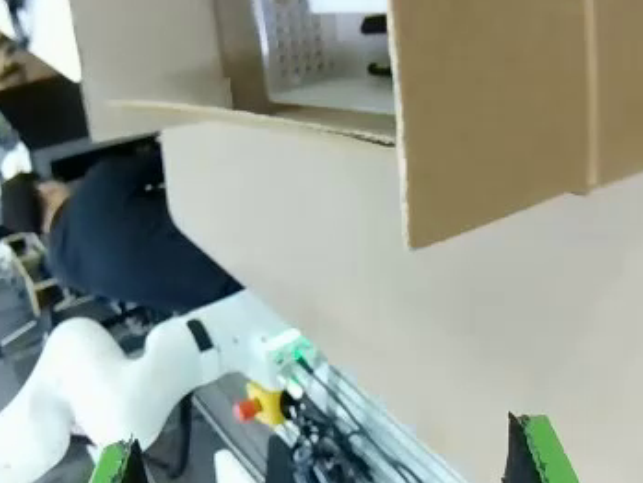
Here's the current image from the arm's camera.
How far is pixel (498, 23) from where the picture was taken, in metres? 0.269 metres
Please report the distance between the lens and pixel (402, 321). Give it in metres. 0.646 metres
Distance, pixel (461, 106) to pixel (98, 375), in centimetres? 74.5 centimetres
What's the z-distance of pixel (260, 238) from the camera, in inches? 32.6 inches
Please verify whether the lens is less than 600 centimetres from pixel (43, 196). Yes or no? yes
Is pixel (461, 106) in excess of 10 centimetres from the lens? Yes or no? yes
